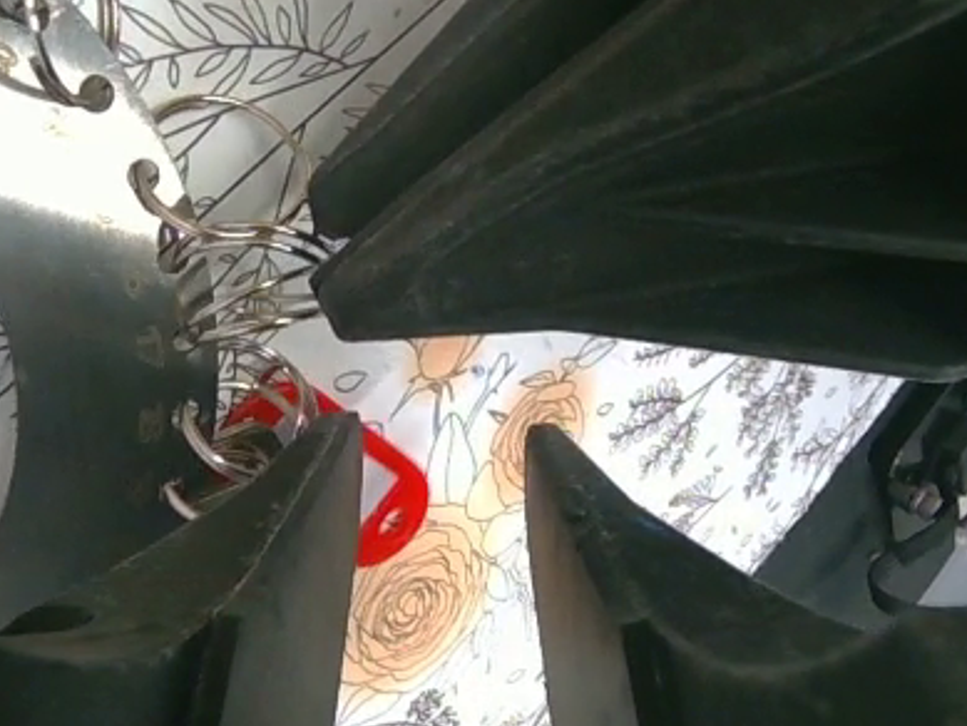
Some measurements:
Relative to my fingertips, how far to the side is the red tag at (398,513)? 0.008 m to the left
In the direction the fingers point, how far is the red tag at (398,513) ahead of the jaws? 0.006 m
